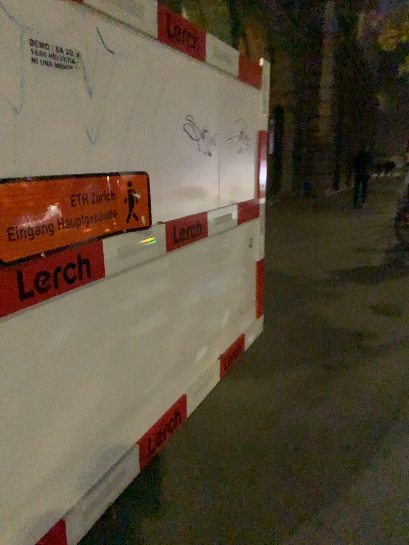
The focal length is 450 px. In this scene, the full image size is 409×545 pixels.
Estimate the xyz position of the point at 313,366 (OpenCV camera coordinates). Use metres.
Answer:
(0.78, 0.71, 3.20)

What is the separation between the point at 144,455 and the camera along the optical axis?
7.07ft

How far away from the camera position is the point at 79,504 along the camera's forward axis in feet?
4.64

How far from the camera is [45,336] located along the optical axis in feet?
4.96

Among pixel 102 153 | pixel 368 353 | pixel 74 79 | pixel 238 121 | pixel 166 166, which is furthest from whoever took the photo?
pixel 368 353

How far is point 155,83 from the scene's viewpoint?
2.01 m

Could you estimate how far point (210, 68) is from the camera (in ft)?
8.34

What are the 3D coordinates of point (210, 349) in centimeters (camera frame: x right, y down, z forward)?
(5, 53, 289)

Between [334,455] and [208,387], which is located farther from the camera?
[208,387]

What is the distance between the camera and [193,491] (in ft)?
6.51

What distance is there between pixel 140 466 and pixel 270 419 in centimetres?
80

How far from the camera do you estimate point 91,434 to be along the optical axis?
1785 millimetres

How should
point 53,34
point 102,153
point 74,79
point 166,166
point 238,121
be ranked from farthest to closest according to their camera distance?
1. point 238,121
2. point 166,166
3. point 102,153
4. point 74,79
5. point 53,34

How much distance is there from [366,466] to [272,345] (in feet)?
4.85

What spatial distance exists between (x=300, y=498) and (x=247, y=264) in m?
1.83

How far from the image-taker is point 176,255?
2.38m

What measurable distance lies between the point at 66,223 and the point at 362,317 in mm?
3309

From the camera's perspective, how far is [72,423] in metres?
1.68

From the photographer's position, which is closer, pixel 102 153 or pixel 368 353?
pixel 102 153

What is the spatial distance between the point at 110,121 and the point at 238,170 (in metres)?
1.52

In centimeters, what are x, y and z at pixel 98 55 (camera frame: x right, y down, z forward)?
(-38, -76, 163)

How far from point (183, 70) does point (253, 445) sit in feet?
6.35

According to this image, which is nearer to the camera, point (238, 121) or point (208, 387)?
point (208, 387)
